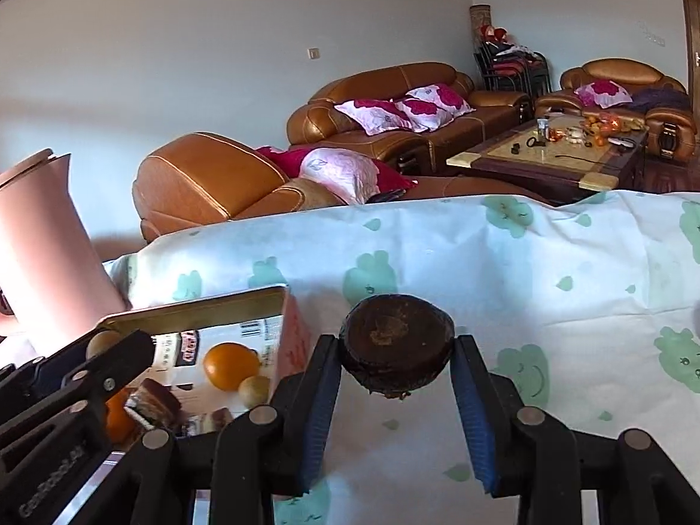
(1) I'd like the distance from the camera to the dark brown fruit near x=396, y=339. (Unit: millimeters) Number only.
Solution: 114
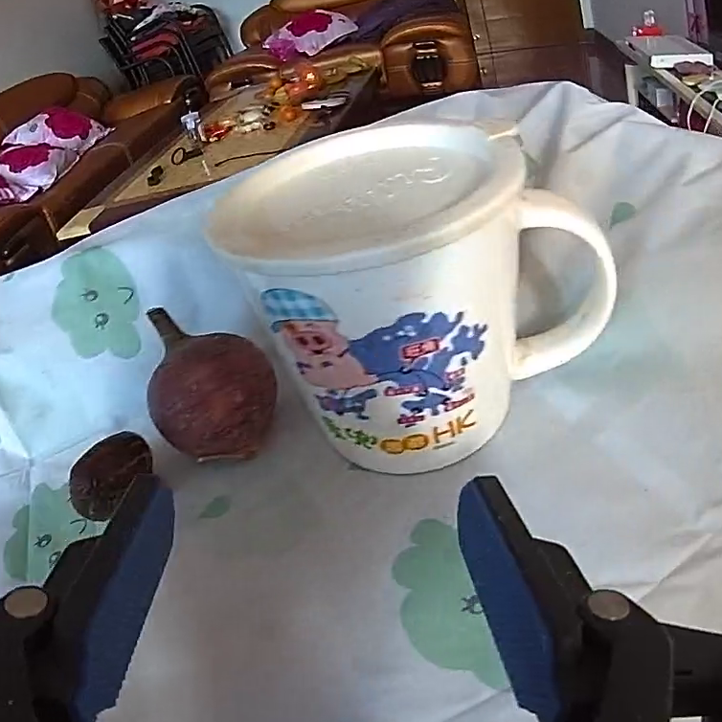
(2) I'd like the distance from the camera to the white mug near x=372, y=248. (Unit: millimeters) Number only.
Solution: 139
